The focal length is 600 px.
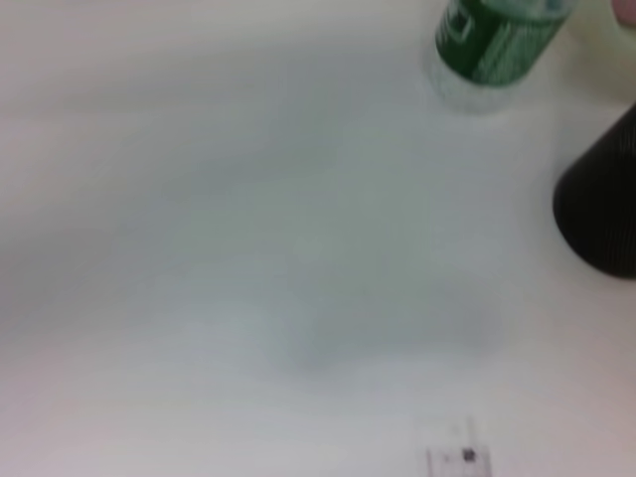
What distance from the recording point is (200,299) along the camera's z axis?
308mm

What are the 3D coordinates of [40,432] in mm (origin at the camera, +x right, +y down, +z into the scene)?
(-130, 88, 277)

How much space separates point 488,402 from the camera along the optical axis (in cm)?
30.6

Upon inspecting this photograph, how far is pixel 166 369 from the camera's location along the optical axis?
0.293m

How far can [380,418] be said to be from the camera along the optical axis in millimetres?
296

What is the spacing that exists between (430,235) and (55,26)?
0.256 m

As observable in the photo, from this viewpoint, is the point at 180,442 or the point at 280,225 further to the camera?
the point at 280,225

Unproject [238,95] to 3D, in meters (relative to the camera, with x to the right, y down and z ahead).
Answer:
(-0.052, -0.086, 0.360)

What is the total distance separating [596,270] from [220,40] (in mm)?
261

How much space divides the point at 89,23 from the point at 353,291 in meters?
0.230

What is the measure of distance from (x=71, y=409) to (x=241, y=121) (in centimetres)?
17.8

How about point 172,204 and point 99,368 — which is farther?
point 172,204

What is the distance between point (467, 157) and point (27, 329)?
0.256m

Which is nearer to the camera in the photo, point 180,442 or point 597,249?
point 180,442

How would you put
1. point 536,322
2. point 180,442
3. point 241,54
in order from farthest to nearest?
point 241,54 → point 536,322 → point 180,442

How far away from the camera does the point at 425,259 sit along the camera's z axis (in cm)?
33.2

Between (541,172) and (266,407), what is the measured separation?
0.211m

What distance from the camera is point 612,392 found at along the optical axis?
31.6 centimetres

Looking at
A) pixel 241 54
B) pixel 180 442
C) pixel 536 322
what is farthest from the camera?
pixel 241 54

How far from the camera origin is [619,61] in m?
0.399

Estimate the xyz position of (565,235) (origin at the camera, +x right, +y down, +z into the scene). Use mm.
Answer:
(137, -3, 344)

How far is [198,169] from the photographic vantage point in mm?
337

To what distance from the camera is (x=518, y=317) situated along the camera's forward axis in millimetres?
325
